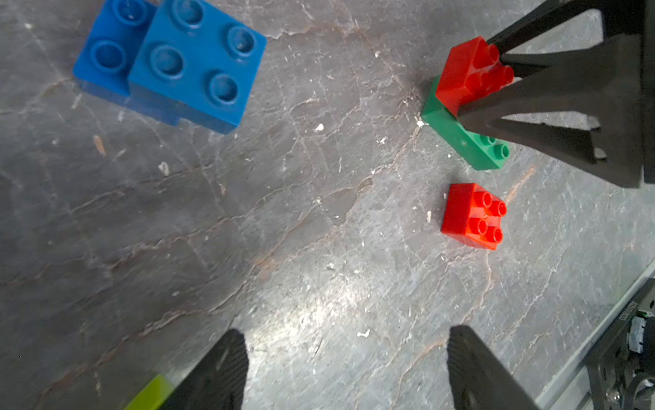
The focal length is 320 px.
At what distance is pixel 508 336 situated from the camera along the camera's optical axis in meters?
0.24

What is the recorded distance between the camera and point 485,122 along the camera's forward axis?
0.502ft

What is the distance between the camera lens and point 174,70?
0.301 feet

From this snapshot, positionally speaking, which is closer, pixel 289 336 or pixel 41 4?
pixel 41 4

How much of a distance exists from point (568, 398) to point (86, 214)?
1.208ft

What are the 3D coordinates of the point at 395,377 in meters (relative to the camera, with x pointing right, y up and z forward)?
(0.039, -0.088, 0.184)

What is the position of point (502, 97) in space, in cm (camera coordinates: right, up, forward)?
(8.0, 4.6, 13.6)

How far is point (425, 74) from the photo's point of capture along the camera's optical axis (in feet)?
0.64

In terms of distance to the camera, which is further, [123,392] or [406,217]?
[406,217]

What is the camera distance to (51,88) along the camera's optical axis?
0.357ft

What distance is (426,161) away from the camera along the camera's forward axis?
0.20 metres

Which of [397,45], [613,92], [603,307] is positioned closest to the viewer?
[613,92]

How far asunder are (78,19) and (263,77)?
6.8 cm

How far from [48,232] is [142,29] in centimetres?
7.0

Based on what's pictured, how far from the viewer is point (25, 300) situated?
0.358ft

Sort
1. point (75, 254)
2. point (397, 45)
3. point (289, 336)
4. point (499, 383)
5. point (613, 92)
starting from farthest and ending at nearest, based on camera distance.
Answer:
1. point (397, 45)
2. point (289, 336)
3. point (75, 254)
4. point (613, 92)
5. point (499, 383)

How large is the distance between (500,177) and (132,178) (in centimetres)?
23.4

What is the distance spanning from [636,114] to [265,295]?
0.15 metres

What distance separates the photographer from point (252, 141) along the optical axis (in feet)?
0.47

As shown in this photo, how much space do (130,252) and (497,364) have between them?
0.12 m

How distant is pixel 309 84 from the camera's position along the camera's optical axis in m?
0.15

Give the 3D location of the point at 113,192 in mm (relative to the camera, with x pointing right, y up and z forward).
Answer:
(-77, 5, 119)

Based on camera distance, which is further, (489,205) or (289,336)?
(489,205)
